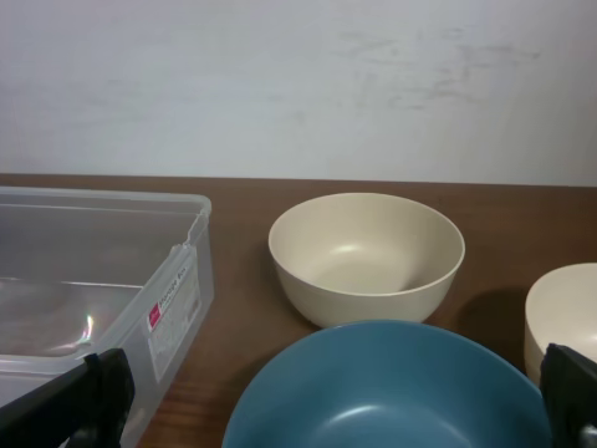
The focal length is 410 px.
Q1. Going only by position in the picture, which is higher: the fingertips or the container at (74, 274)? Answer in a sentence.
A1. In the picture, the container at (74, 274) appears higher than the fingertips.

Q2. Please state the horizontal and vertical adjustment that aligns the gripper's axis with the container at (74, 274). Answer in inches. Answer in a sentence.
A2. The alignment correction needed for the container at (74, 274) in the end effector's frame is 10.0 in left and 5.6 in down.

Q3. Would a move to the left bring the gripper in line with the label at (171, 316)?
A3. yes

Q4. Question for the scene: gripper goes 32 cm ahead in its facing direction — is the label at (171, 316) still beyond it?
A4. no

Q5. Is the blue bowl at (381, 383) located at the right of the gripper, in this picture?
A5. yes

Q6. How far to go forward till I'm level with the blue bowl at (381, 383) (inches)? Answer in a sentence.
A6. Along the tool axis, the blue bowl at (381, 383) sits beyond the tool tip by 4.9 in.

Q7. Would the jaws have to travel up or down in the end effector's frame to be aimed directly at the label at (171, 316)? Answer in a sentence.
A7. In the tool frame, pointing straight at the label at (171, 316) requires the gripper to move down.

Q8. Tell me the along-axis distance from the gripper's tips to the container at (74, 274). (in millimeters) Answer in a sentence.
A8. Ignoring sideways offset, the container at (74, 274) is ahead of the fingertips along the gripper's axis by 270 mm.

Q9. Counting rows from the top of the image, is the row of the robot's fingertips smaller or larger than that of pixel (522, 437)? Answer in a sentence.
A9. The row number is smaller for the robot's fingertips.

